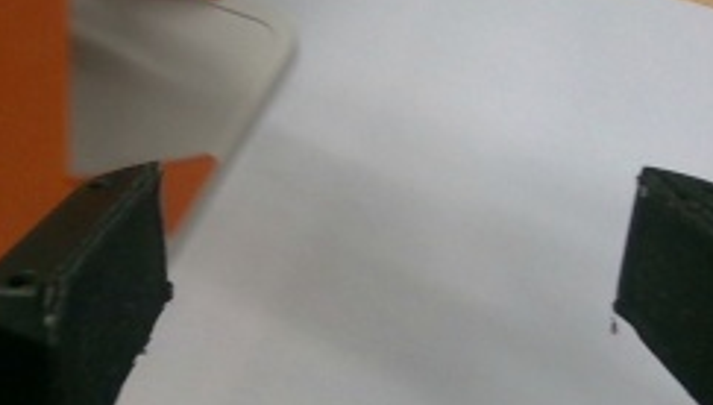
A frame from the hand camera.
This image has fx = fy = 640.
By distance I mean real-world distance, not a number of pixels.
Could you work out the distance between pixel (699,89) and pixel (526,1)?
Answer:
Roughly 8.7 centimeters.
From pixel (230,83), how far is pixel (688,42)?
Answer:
The distance is about 21.0 centimeters.
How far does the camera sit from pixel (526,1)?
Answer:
It's roughly 31.0 centimeters from the lens.
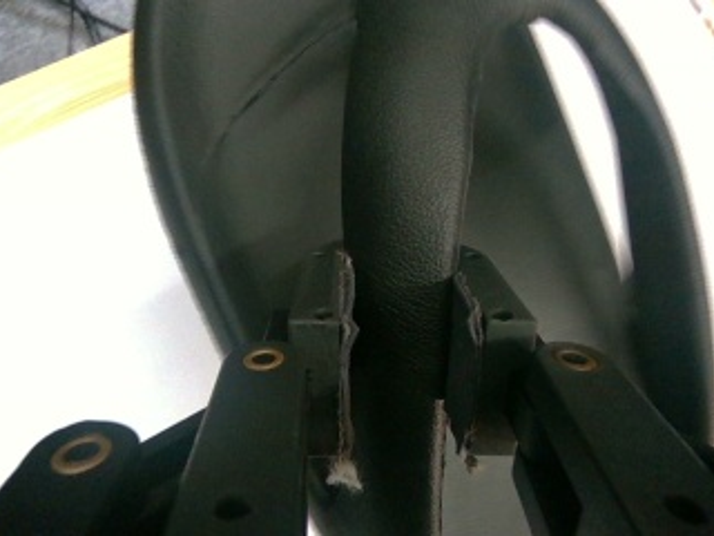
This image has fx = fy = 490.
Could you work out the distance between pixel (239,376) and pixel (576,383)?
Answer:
Roughly 4.9 centimeters.
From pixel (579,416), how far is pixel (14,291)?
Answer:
The distance is about 37.6 centimeters.
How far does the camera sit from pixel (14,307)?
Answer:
It's roughly 32.7 centimeters from the lens.
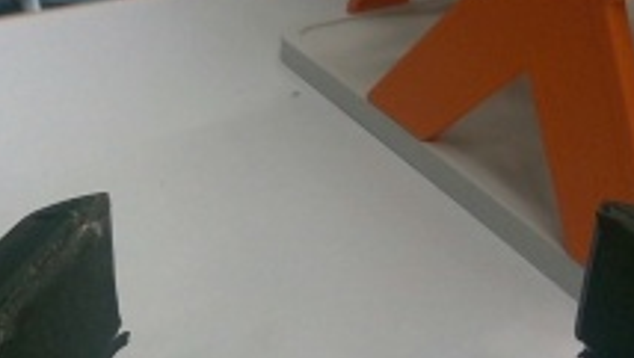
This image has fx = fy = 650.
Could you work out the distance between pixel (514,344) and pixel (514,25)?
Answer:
Roughly 9.5 centimeters.
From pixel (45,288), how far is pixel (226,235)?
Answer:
The distance is about 14.4 centimeters.
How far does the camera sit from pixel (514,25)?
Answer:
It's roughly 19.7 centimeters from the lens.
